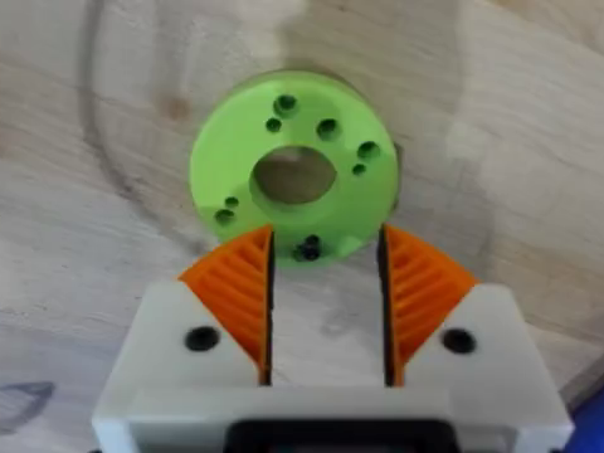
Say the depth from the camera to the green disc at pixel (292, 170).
Looks like 8.3 inches.
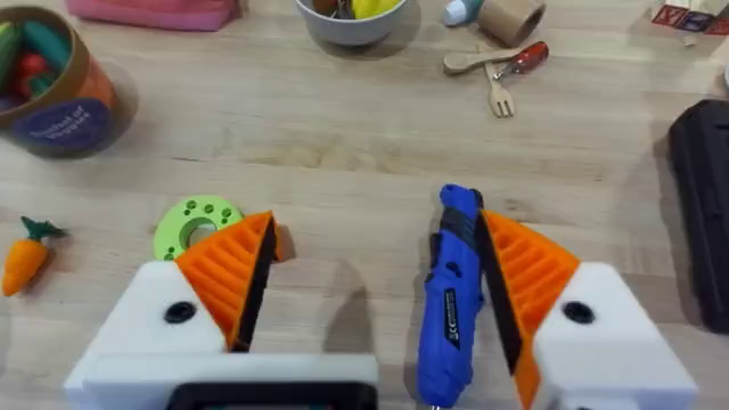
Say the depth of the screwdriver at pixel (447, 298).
Looks like 14.3 inches.
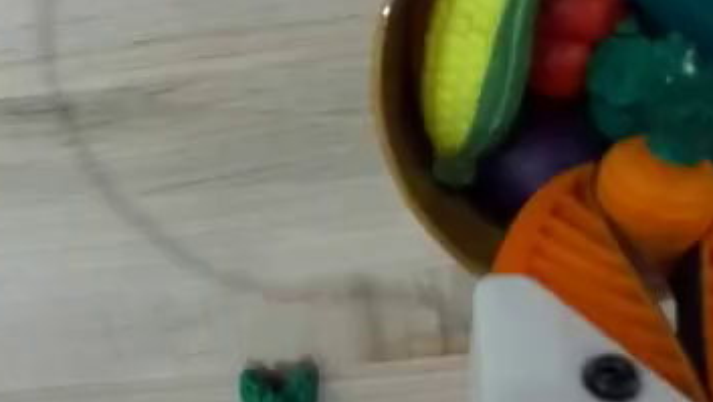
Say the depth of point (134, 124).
Looks like 12.7 inches.
